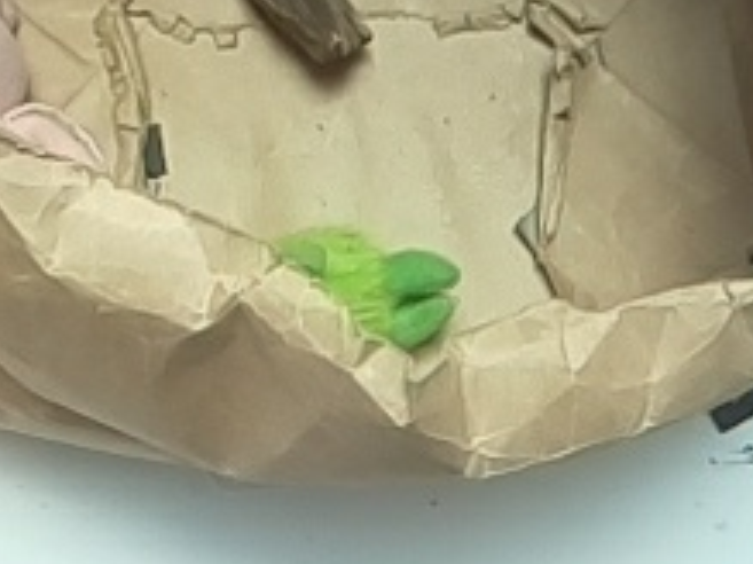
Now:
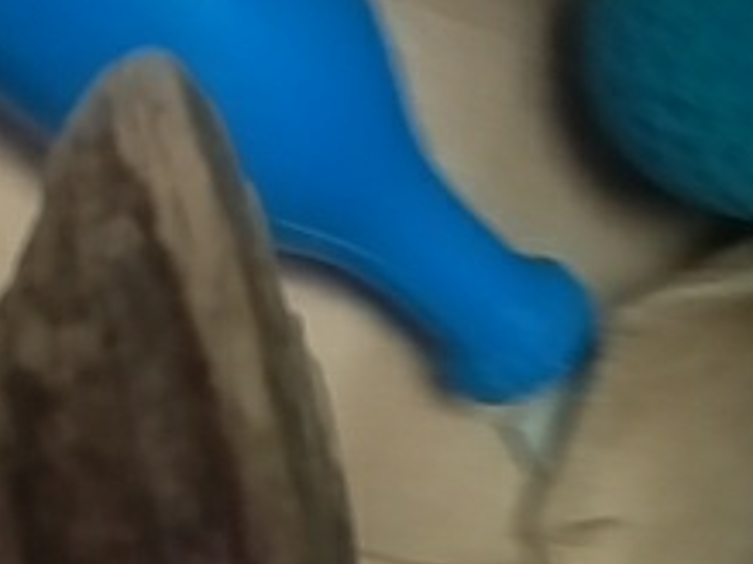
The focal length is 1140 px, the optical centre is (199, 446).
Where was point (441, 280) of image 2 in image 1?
out of view
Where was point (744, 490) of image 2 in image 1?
out of view
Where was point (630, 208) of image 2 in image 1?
out of view
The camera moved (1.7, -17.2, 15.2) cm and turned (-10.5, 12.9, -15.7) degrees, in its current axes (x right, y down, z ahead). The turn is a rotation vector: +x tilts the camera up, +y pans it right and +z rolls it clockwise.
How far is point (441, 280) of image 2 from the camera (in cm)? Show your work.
Same point in image 1: out of view, so can't triangulate
Depth ≈ 11.7 cm
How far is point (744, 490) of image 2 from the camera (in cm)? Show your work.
Same point in image 1: out of view, so can't triangulate
Depth ≈ 14.5 cm
